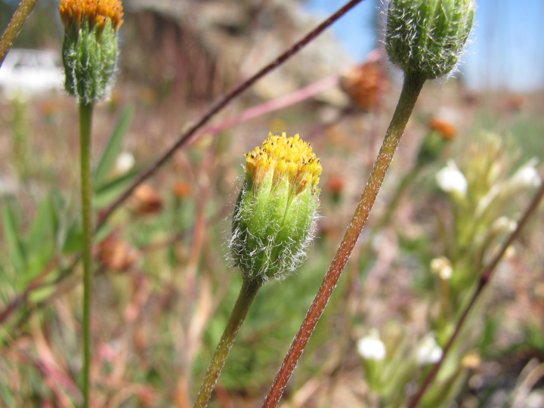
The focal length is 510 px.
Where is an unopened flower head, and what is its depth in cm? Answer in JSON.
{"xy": [275, 207], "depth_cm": 4.6}
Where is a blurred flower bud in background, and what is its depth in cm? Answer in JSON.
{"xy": [371, 346], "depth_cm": 8.3}
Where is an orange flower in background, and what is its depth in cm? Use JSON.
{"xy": [364, 84], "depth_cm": 11.2}
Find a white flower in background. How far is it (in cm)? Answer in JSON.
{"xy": [452, 179], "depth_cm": 8.5}
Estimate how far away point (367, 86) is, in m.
0.113
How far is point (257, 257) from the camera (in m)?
0.046
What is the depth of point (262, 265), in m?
0.046
